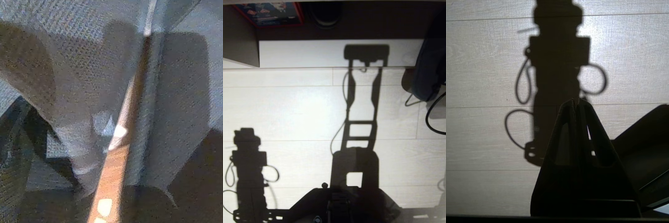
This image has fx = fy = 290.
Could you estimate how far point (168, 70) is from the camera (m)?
0.137

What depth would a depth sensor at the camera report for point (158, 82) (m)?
0.136

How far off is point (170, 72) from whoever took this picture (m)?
0.137

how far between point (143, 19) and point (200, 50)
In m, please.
0.031

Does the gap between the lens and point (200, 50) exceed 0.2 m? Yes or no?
no

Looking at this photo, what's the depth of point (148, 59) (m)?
0.139

